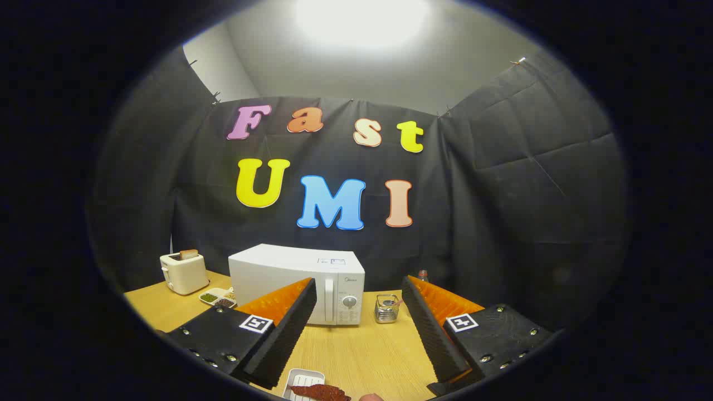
Question: What's the distance from my viewpoint to pixel 330,332? Answer in a sentence.
Answer: The camera's distance to pixel 330,332 comes out to 16.0 in.

Question: What's the distance from my viewpoint to pixel 335,104? Answer in a sentence.
Answer: The camera's distance to pixel 335,104 comes out to 42.3 in.

Question: What's the distance from my viewpoint to pixel 277,116? Answer in a sentence.
Answer: The camera's distance to pixel 277,116 comes out to 38.5 in.

Question: What's the distance from my viewpoint to pixel 346,239? Answer in a sentence.
Answer: The camera's distance to pixel 346,239 comes out to 35.7 in.

